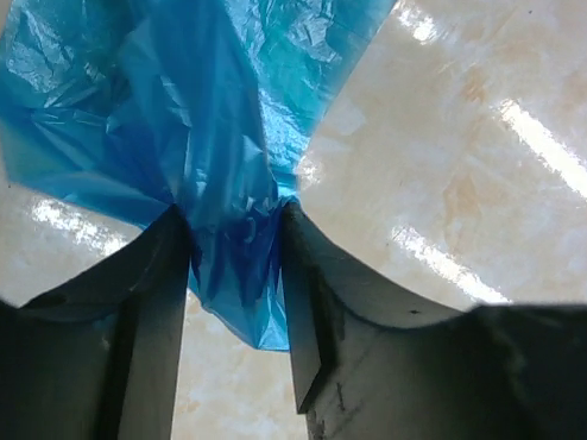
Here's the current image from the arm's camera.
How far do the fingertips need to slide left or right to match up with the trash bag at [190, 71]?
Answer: Left: 0.5 in
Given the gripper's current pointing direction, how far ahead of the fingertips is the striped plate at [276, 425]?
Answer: This image doesn't seem to have a striped plate in it.
